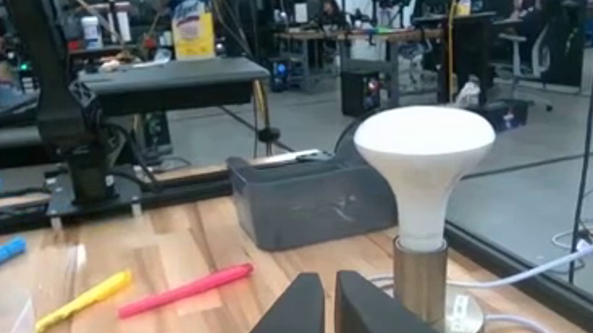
Verify: TCP axis passes within 1.5in of the lamp. Return JSON. Answer: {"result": false}
Looking at the image, is the pink marker situated on the gripper's left or right? Return JSON. Answer: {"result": "left"}
From this vantage point, how far off is the pink marker in inches? Return JSON. Answer: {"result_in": 20.6}
